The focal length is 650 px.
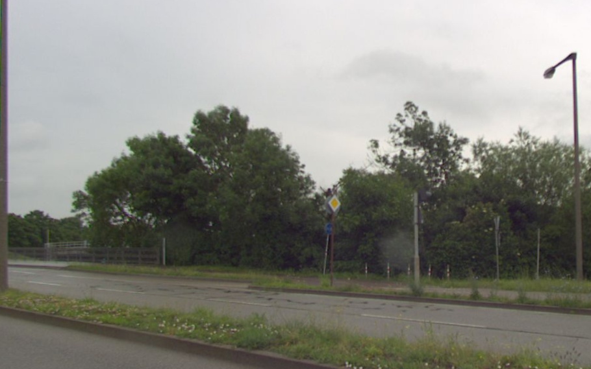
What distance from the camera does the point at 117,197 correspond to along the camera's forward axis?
4399cm

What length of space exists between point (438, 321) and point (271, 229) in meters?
26.0

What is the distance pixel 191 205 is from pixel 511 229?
18.5 meters

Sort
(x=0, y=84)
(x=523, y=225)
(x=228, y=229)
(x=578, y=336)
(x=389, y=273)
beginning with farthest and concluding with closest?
1. (x=228, y=229)
2. (x=523, y=225)
3. (x=389, y=273)
4. (x=0, y=84)
5. (x=578, y=336)

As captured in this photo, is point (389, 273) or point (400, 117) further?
point (400, 117)

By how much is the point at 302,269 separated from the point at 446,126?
52.7 feet

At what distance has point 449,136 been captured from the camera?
48901 mm

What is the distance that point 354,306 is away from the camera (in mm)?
15004

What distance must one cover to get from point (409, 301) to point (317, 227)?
2031cm

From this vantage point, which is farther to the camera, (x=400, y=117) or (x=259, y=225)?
(x=400, y=117)

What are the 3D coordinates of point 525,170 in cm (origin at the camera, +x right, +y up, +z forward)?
(1400, 88, 3816)

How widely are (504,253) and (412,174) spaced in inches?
461

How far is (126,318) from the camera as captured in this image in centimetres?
1017

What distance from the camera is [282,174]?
37.5 metres

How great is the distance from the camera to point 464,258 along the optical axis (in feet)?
110

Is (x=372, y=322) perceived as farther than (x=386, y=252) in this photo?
No

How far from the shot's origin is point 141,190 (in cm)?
4109

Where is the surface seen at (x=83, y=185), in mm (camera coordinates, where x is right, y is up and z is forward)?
(-14255, -112, 46868)

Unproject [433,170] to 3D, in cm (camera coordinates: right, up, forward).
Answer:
(1026, 102, 4723)

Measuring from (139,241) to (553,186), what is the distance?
2740 centimetres

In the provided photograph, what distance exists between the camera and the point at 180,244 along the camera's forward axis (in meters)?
41.6

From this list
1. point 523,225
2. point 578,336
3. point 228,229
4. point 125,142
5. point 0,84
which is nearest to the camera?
point 578,336

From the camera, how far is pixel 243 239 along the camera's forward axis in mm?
38581
